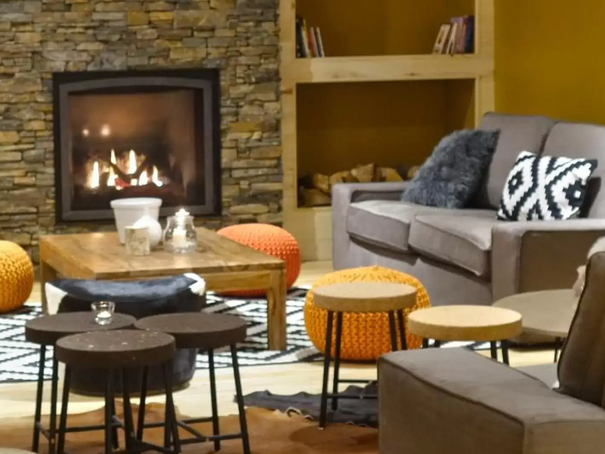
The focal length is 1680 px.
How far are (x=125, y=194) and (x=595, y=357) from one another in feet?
17.9

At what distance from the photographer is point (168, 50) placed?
8.88 metres

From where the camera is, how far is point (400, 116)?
10123 millimetres

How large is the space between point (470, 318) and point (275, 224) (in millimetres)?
4267

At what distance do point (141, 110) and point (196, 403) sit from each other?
10.7 feet

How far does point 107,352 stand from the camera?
4526 mm

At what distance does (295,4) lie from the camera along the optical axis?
965cm

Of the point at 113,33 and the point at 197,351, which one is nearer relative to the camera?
the point at 197,351

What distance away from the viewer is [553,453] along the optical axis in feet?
11.9

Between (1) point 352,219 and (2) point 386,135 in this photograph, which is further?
(2) point 386,135

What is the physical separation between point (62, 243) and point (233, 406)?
1.68m

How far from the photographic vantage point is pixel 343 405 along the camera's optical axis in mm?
5909

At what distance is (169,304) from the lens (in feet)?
20.5

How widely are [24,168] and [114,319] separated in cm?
365

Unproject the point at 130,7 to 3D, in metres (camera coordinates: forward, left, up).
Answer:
(8.80, 0.90, 1.15)

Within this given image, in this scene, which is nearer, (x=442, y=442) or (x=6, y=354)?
(x=442, y=442)

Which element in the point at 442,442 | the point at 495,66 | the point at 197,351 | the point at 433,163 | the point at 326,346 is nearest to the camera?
the point at 442,442

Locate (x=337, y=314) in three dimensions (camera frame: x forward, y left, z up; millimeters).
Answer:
(5758, -121, -299)

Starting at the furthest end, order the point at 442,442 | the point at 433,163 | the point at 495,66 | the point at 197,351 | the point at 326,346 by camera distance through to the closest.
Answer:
1. the point at 495,66
2. the point at 433,163
3. the point at 197,351
4. the point at 326,346
5. the point at 442,442

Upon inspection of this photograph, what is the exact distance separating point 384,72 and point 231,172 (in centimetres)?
106

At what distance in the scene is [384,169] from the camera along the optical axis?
9.82 metres

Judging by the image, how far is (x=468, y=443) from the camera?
3860 millimetres

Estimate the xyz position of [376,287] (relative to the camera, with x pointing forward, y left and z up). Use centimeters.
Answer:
(572, -25, -21)
